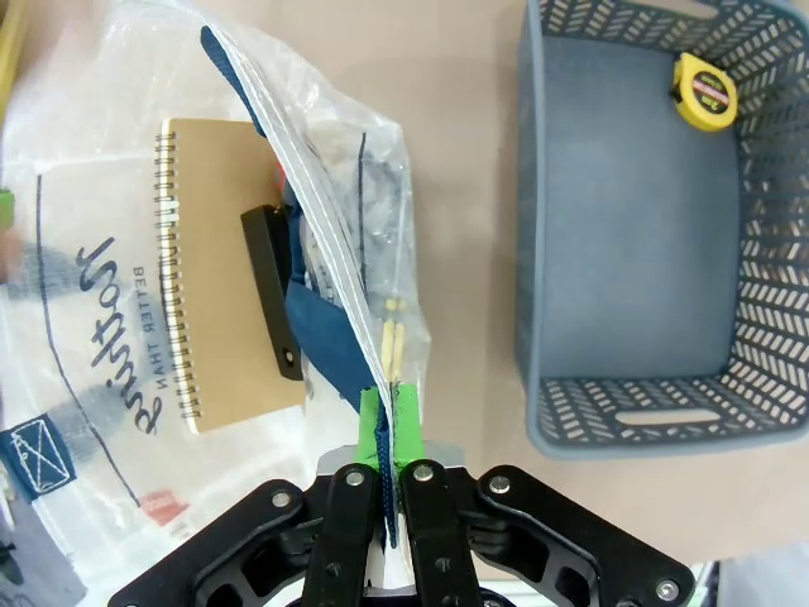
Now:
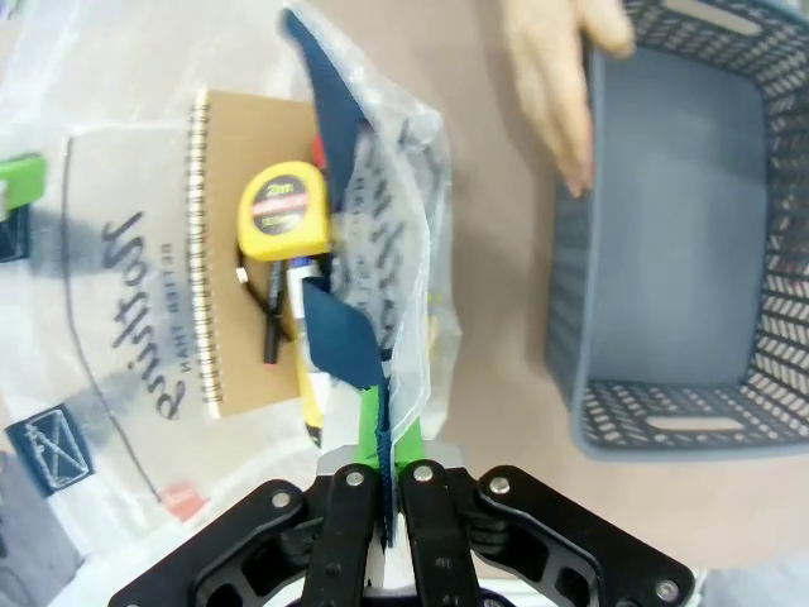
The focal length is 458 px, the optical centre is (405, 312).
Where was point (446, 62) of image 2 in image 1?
[403, 73]
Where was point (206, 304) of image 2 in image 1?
[179, 323]
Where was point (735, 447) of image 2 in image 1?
[709, 438]
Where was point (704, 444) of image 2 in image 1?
[675, 438]
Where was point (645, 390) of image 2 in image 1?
[619, 385]
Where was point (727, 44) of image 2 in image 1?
[686, 31]
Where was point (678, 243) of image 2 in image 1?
[646, 236]
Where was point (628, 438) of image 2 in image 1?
[593, 435]
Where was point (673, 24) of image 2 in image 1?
[629, 15]
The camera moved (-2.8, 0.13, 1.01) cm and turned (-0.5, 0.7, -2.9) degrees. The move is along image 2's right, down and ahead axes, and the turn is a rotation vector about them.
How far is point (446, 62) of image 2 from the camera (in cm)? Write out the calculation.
Match in image 1: (403, 73)
Lens distortion: too large to triangulate
Depth by eye ~ 32.3 cm
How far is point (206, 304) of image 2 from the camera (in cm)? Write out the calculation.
Match in image 1: (179, 323)
Lens distortion: too large to triangulate
Depth by eye ~ 25.0 cm
